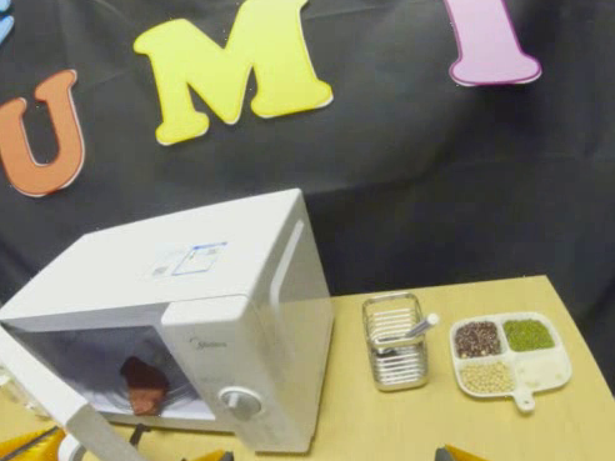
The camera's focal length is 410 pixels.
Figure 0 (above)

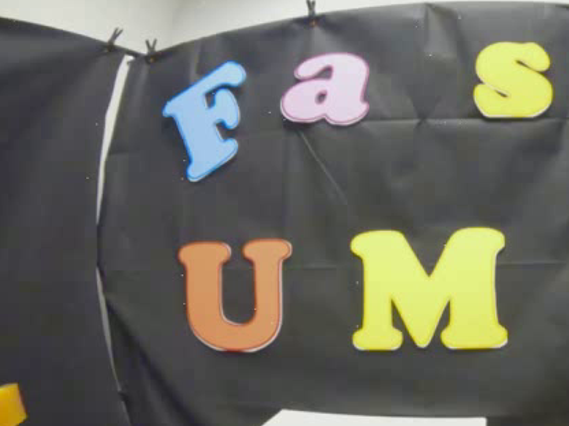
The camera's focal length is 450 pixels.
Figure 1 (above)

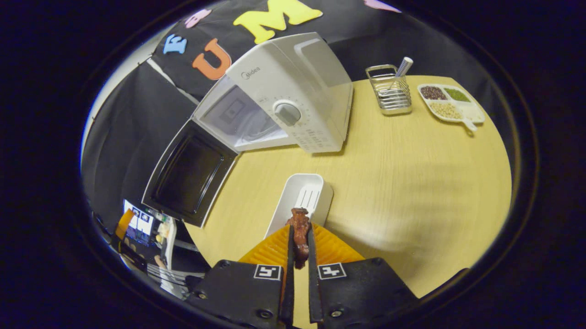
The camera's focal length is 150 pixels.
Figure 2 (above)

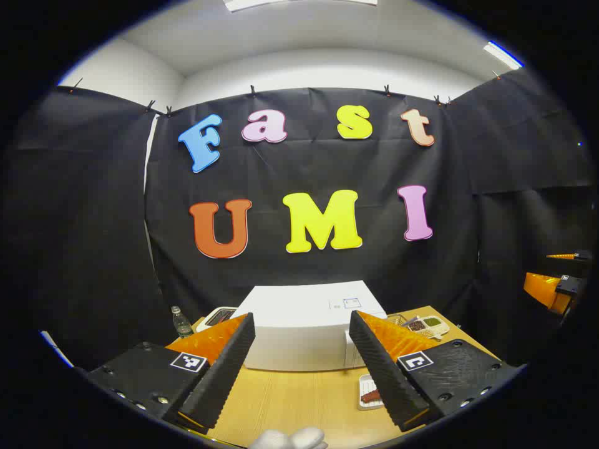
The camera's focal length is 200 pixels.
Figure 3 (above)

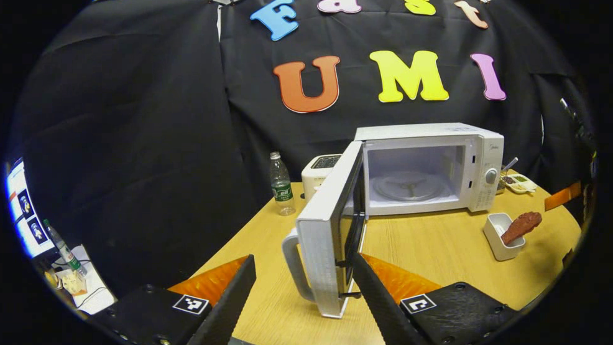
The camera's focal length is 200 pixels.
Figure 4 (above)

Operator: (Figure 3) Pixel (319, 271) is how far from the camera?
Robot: 0.822 m
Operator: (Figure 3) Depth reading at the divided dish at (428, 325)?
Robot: 0.528 m
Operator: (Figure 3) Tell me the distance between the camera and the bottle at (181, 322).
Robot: 0.491 m
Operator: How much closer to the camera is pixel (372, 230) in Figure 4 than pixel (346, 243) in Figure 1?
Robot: 0.579 m
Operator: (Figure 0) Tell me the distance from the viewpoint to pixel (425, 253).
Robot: 0.776 m
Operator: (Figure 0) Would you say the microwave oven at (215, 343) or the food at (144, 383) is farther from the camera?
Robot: the food
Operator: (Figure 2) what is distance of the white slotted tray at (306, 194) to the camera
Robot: 0.251 m
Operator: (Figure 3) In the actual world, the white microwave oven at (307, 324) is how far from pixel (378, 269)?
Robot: 0.539 m
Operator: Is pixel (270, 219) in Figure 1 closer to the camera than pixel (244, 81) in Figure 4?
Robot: no
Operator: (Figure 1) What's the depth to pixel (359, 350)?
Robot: 0.971 m
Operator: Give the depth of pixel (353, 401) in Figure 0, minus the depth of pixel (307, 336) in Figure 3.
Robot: 0.090 m
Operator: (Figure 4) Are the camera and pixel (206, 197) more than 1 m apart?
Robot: no
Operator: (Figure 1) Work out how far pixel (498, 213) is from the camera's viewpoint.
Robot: 0.904 m
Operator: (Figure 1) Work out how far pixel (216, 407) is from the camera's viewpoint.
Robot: 1.095 m
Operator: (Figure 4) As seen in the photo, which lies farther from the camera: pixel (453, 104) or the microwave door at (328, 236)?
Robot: pixel (453, 104)
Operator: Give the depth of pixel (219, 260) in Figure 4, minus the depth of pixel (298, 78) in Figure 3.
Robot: -0.442 m
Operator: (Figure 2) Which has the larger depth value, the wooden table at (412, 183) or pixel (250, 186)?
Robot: pixel (250, 186)
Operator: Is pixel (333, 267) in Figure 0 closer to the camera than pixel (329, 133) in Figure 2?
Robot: no
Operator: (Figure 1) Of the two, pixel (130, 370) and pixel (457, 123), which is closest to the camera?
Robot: pixel (457, 123)
